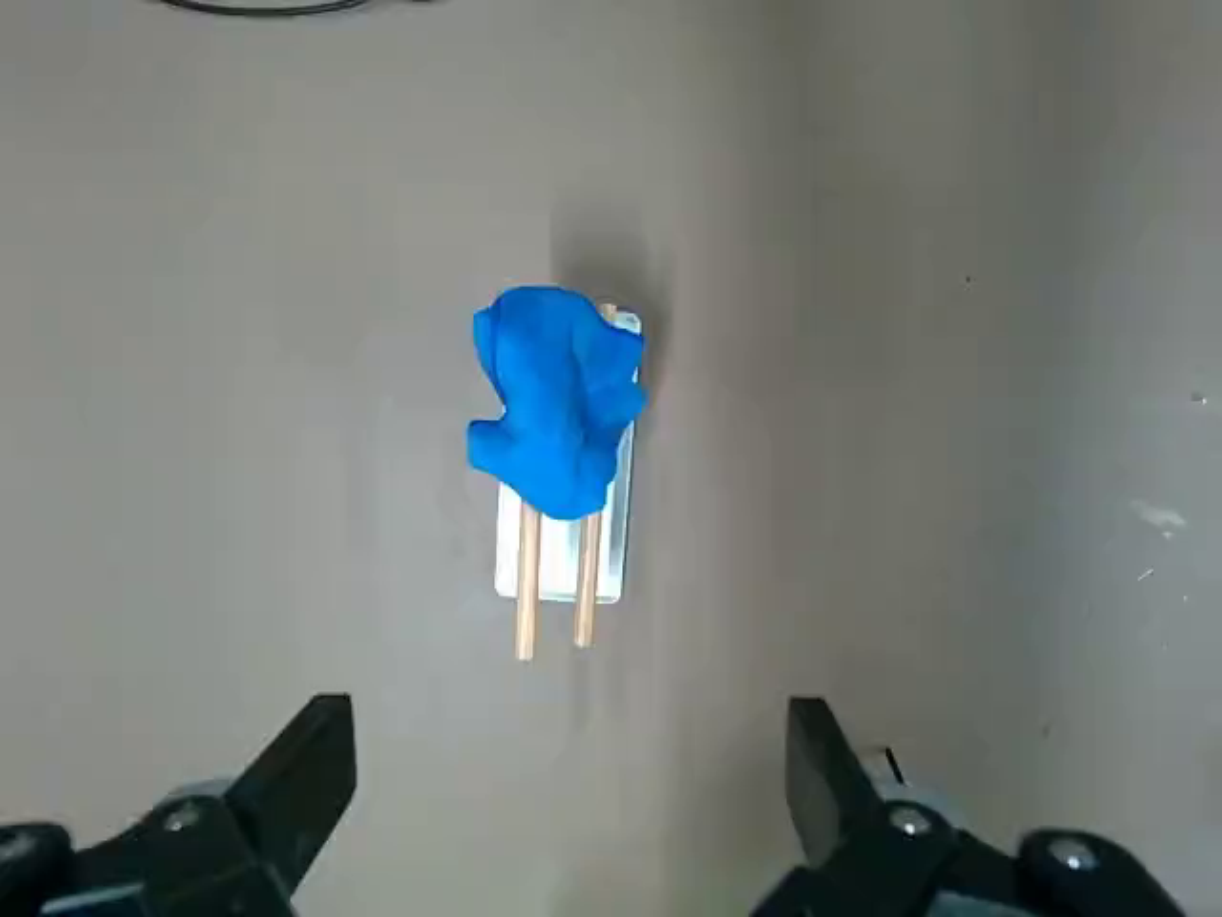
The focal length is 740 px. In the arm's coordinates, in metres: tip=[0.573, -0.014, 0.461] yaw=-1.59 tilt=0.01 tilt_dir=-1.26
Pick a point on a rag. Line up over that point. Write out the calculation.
Rag: at (552, 396)
Where the gripper would land: (603, 492)
Error right in the image ≈ -0.029 m
Error up in the image ≈ 0.058 m
Image right, in the arm's axes = (cos(yaw), sin(yaw)) = (cos(-1.59), sin(-1.59)) = (-0.019, -1.000)
Image up, in the arm's axes = (-sin(yaw), cos(yaw)) = (1.000, -0.019)
Move = error right × image right + error up × image up = -0.029 × (-0.019, -1.000) + 0.058 × (1.000, -0.019) = (0.059, 0.028) m
New position = tip + move = (0.573, -0.014) + (0.059, 0.028) = (0.632, 0.014) m
Distance to move = √(0.059² + 0.028²) = 0.065 m
Already lined up (within 0.02 m)? 0.065 ≥ 0.02, so no
